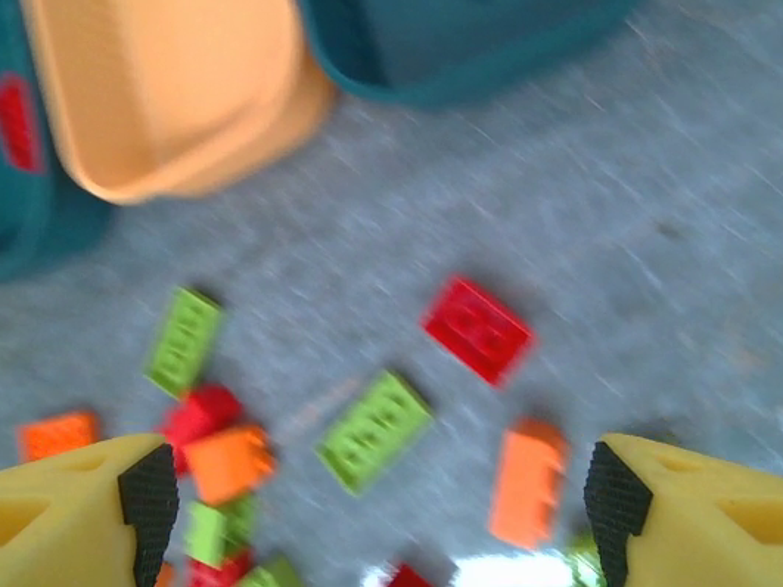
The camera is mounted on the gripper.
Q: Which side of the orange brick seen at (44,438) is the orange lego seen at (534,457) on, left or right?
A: Right
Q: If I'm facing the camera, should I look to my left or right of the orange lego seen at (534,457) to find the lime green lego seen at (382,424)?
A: Right
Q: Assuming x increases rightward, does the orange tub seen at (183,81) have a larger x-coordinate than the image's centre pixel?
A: No
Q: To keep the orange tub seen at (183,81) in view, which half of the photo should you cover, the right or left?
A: Right
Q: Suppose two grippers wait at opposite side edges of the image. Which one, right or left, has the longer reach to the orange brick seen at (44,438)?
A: Right
